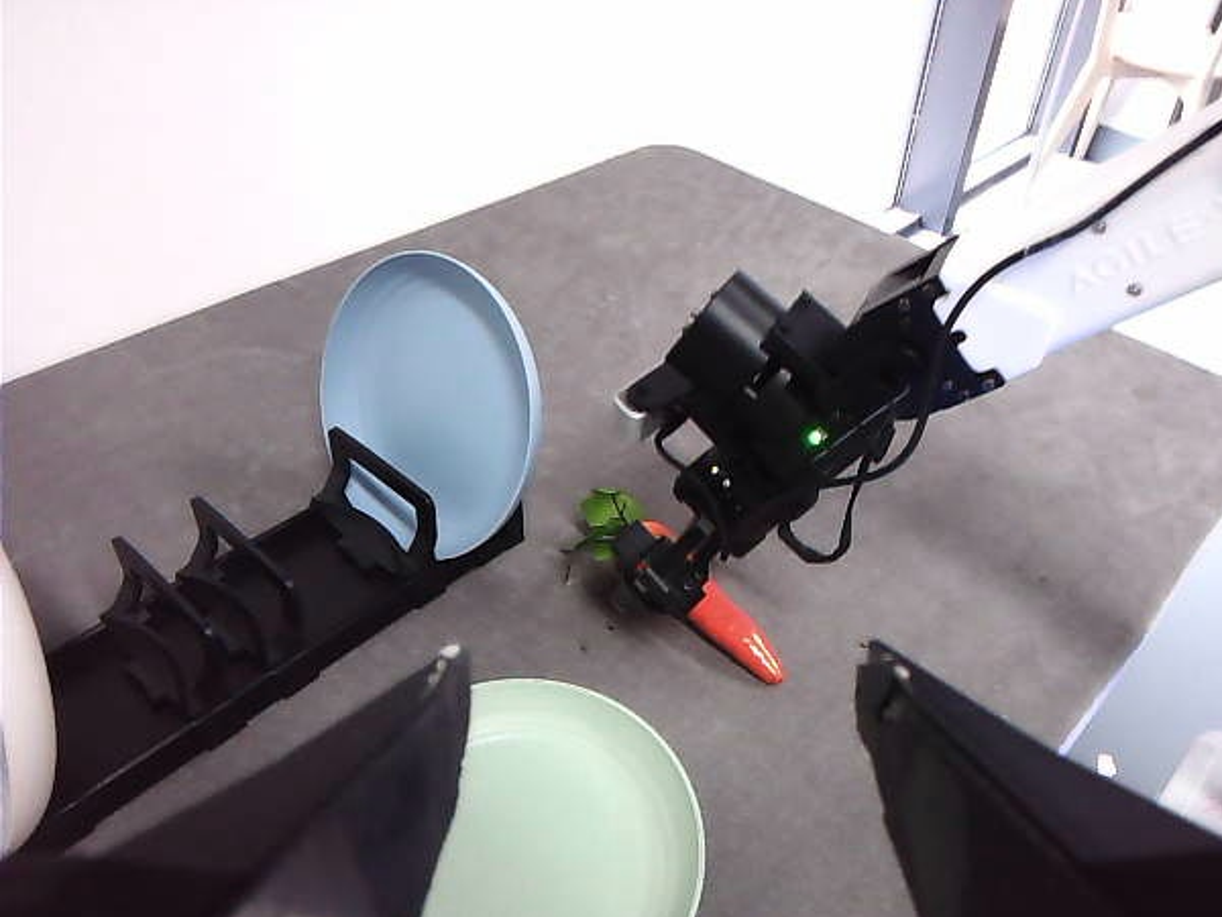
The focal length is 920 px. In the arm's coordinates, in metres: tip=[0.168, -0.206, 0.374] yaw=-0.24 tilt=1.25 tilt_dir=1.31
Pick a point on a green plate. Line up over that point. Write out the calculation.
Green plate: at (573, 862)
Where the gripper would land: below the image
Offset right in the image ≈ -0.027 m
Offset up in the image ≈ 0.167 m
Image right, in the arm's axes = (cos(yaw), sin(yaw)) = (cos(-0.24), sin(-0.24)) = (0.971, -0.238)
Image up, in the arm's axes = (-sin(yaw), cos(yaw)) = (0.238, 0.971)
Move = offset right × image right + offset up × image up = -0.027 × (0.971, -0.238) + 0.167 × (0.238, 0.971) = (0.014, 0.169) m
New position = tip + move = (0.168, -0.206) + (0.014, 0.169) = (0.182, -0.037) m
Distance to move = √(0.014² + 0.169²) = 0.170 m
Lined up before the move (within 0.02 m)? 0.170 ≥ 0.02, so no
